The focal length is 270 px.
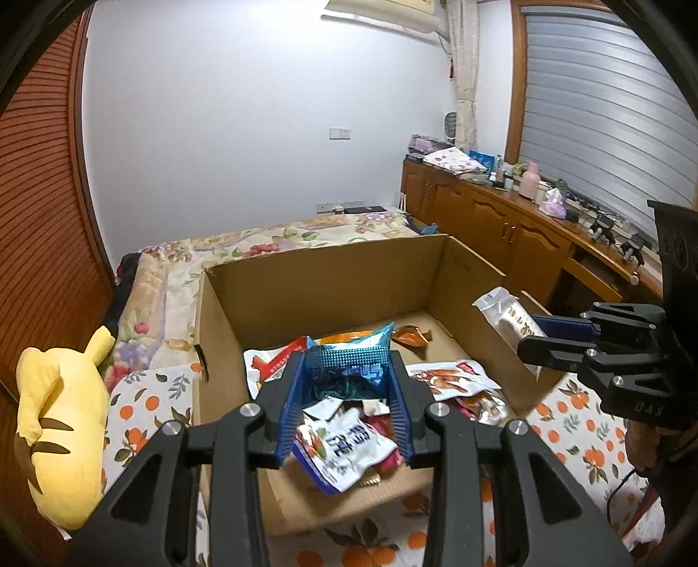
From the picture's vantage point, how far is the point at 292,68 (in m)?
1.33

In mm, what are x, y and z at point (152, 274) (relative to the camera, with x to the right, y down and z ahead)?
(-675, -52, 750)

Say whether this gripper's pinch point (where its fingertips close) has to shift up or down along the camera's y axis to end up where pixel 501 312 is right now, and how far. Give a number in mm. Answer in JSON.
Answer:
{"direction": "up", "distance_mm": 20}

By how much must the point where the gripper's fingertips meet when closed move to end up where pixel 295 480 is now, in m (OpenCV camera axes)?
(-0.045, 0.136, 0.062)

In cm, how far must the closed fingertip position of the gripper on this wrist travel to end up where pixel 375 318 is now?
23.9

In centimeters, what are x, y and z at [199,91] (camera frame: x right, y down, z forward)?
(-96.0, -129.3, 118.9)

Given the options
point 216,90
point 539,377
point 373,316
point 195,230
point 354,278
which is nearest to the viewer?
point 539,377

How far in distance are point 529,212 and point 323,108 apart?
1511mm

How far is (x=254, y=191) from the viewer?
1782 mm

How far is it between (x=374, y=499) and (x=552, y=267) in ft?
4.54

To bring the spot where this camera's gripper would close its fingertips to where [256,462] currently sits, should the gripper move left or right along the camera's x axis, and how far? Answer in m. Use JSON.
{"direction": "left", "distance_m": 0.026}

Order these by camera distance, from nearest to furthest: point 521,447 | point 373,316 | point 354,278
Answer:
point 521,447, point 354,278, point 373,316

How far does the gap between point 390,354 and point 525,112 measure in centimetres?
212.9

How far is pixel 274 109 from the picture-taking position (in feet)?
4.87

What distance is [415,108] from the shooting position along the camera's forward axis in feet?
5.93

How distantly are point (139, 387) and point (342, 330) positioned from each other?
0.925 ft

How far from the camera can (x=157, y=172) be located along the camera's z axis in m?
1.37

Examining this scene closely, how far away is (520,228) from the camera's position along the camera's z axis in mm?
1216

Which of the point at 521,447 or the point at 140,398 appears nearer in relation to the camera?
the point at 521,447

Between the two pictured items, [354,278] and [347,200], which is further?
[347,200]

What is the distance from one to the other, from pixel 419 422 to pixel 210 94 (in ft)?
6.50

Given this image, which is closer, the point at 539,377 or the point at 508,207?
the point at 539,377

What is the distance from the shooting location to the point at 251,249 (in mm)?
1089

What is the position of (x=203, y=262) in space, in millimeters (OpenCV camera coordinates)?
(-586, -110, 988)

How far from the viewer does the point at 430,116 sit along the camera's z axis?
188.8cm

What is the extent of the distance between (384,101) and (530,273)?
5.331ft

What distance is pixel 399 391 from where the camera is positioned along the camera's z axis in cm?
9.0
